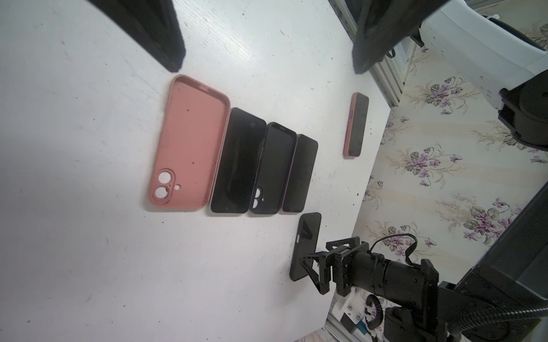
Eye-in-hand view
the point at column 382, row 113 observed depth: 59.9 centimetres
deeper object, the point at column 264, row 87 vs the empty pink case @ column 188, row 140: The point at column 264, row 87
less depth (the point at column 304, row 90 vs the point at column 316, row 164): The point at column 304, row 90
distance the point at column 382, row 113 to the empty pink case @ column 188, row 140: 59.2 centimetres
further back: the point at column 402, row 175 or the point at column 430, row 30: The point at column 402, row 175
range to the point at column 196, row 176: 26.1 centimetres
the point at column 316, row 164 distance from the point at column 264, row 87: 20.3 centimetres
